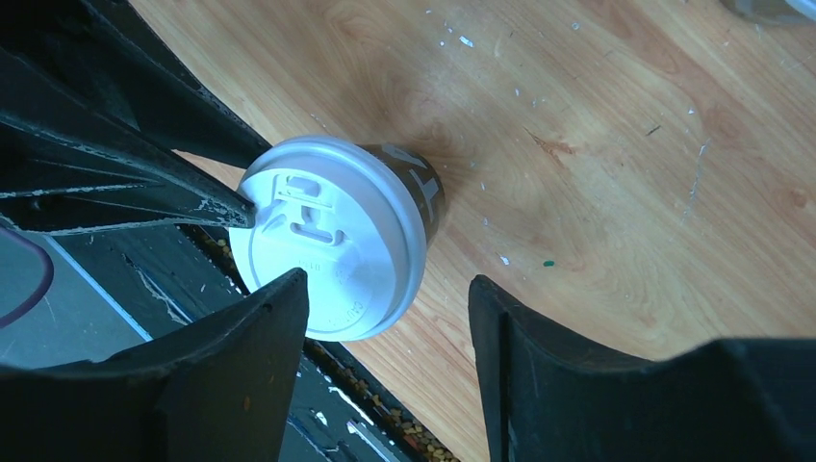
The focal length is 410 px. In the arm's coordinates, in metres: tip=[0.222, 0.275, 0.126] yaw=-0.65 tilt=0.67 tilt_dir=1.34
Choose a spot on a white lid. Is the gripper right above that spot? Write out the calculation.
White lid: pixel (338, 228)
Where the gripper would land: (391, 274)
Offset right in the image ≈ -0.021 m
Offset up in the image ≈ 0.016 m
Image right, in the arm's axes = (cos(yaw), sin(yaw)) = (cos(-0.65), sin(-0.65)) = (0.796, -0.605)
Image up, in the arm's axes = (-sin(yaw), cos(yaw)) = (0.605, 0.796)
Move = offset right × image right + offset up × image up = -0.021 × (0.796, -0.605) + 0.016 × (0.605, 0.796) = (-0.007, 0.025) m
Goal = tip + move = (0.222, 0.275) + (-0.007, 0.025) = (0.215, 0.300) m
Length of the move = √((-0.007)² + 0.025²) = 0.026 m
Lined up (within 0.02 m)? 0.026 ≥ 0.02, so no
